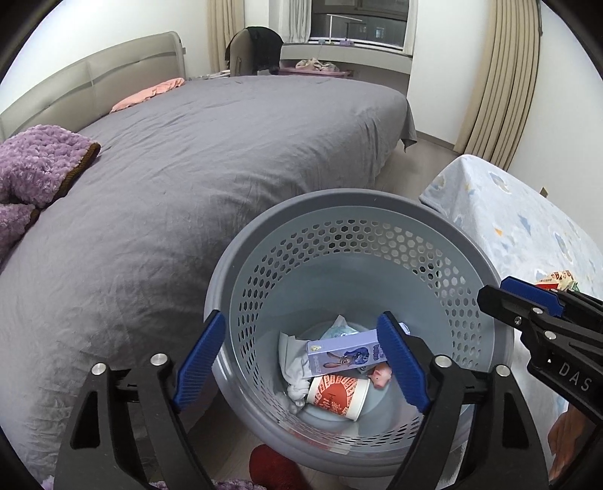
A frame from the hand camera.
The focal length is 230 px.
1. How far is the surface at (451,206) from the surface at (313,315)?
0.397 metres.
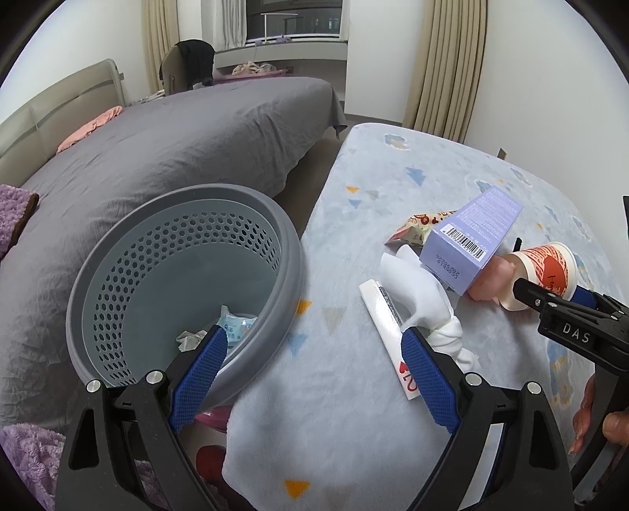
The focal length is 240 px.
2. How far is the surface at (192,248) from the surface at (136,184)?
0.160 metres.
